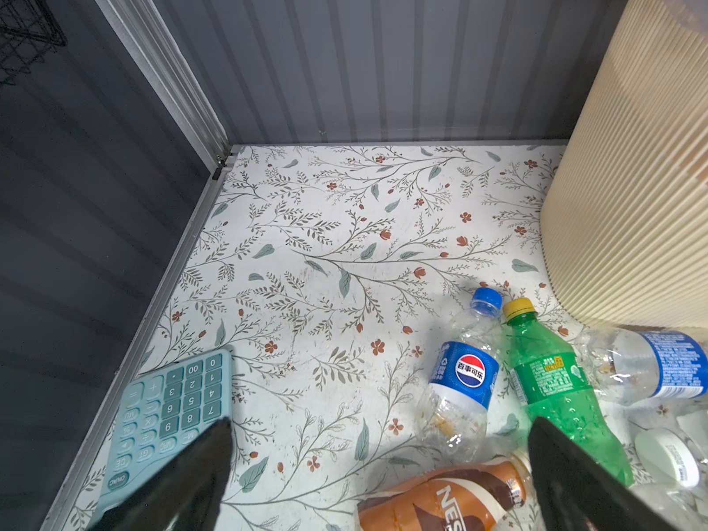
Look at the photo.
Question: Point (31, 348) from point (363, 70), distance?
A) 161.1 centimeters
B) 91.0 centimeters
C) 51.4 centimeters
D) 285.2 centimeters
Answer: C

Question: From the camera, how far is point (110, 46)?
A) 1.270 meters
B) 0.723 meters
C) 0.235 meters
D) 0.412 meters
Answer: D

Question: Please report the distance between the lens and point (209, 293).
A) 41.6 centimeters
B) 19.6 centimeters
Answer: A

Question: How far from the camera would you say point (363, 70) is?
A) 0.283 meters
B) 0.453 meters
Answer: B

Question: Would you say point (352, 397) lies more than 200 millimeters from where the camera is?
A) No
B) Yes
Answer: B

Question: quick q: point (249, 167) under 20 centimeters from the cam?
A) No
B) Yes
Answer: A

